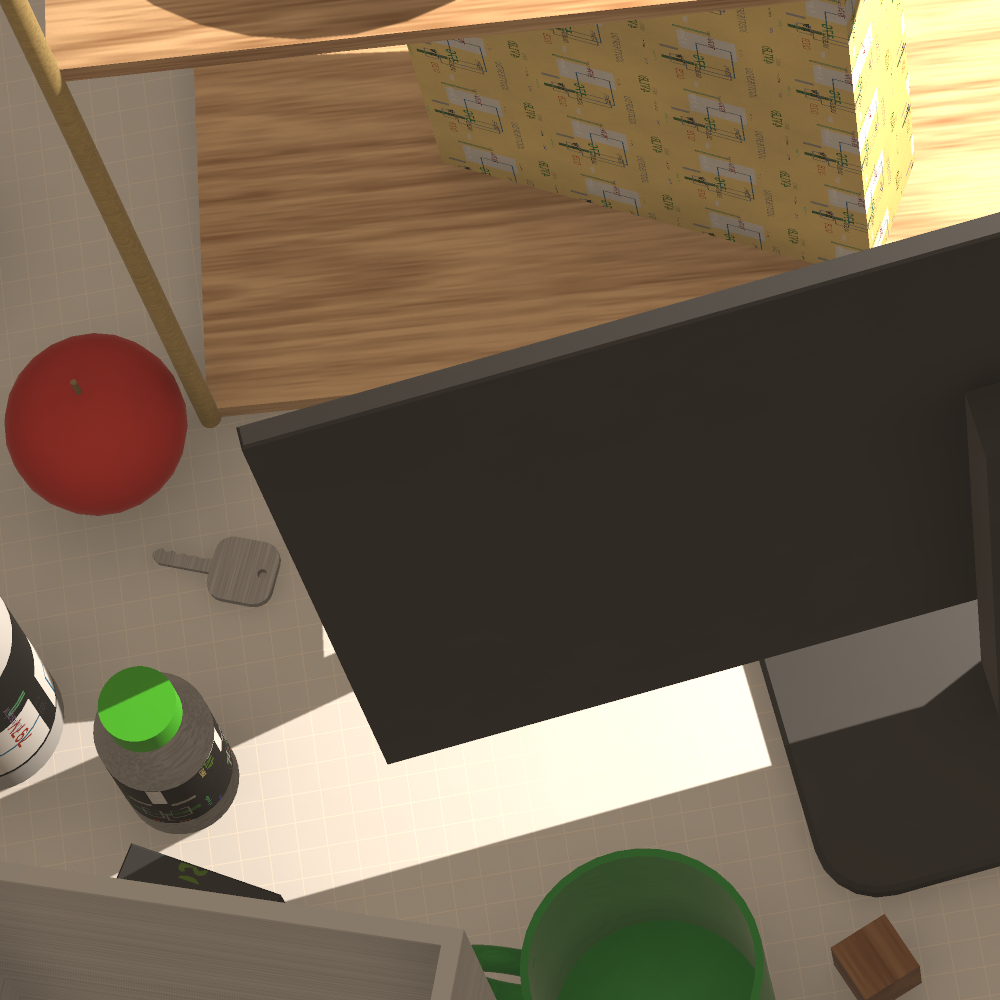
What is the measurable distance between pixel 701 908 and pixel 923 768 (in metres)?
0.106

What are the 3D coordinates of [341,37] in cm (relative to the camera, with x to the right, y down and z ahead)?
(-5.4, -15.8, 151.9)

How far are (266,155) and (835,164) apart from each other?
26.8 cm

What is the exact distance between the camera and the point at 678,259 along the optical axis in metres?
1.808

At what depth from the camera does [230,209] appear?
1.841m

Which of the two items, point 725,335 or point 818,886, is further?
point 818,886

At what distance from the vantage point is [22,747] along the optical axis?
5.718ft

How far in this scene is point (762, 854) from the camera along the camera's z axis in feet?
5.650

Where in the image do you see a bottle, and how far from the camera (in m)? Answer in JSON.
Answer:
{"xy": [165, 750], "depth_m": 1.684}

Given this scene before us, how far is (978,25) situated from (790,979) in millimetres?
408

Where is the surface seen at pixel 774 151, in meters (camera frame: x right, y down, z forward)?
(0.105, -0.134, 1.711)

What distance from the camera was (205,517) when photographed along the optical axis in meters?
1.802

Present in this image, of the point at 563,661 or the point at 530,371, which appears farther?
the point at 563,661

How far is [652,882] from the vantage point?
1.665 metres

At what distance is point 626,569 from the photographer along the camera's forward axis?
1554mm

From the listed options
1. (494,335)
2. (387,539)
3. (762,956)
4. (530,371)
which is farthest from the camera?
(494,335)

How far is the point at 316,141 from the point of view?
1847 mm

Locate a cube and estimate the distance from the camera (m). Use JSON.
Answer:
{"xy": [876, 962], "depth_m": 1.676}

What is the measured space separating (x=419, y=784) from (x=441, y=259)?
0.222 meters
